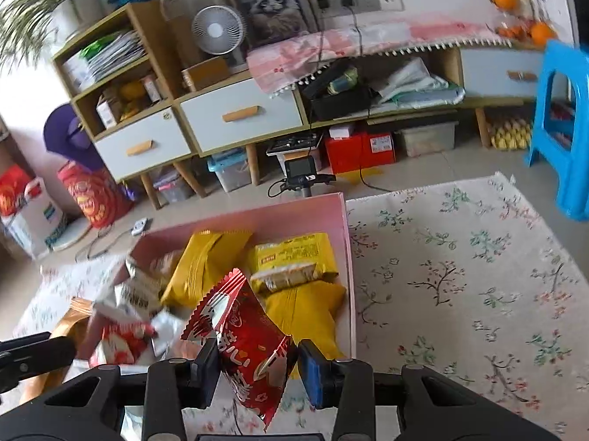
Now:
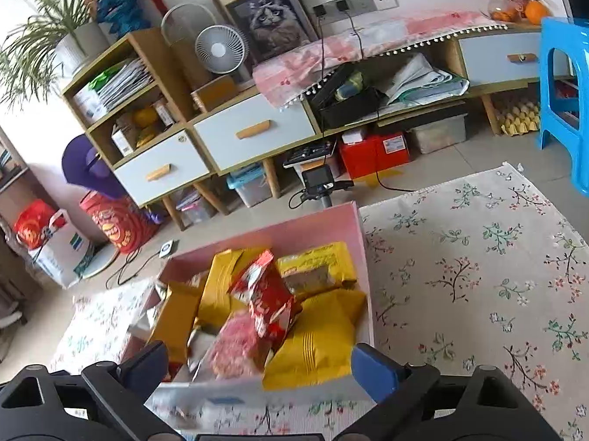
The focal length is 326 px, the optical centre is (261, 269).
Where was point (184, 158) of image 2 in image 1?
[167, 136]
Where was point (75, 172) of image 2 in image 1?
[56, 141]
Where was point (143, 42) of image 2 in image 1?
[141, 15]
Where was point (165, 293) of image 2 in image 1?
[135, 270]
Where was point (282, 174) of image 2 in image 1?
[264, 162]
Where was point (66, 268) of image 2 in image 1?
[37, 239]
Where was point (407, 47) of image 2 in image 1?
[407, 50]
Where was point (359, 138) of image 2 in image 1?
[346, 134]
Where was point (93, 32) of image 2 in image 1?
[92, 0]
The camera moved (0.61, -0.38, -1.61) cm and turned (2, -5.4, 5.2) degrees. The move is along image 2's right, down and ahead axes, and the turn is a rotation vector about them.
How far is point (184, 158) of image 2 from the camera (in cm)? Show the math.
Match in image 1: (167, 136)
Lens distortion: too large to triangulate
Estimated depth ≈ 108.6 cm
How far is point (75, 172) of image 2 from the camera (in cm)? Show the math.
Match in image 1: (56, 141)
Lens distortion: too large to triangulate
Estimated depth ≈ 117.1 cm
